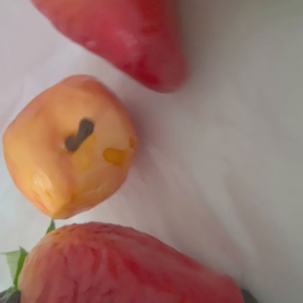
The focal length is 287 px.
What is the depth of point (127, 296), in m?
0.08
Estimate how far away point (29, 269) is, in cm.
9.2
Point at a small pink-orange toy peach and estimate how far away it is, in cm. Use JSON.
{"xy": [70, 145], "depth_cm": 11.2}
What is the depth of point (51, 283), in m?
0.08
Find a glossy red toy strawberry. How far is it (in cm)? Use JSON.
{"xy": [129, 291], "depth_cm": 8.0}
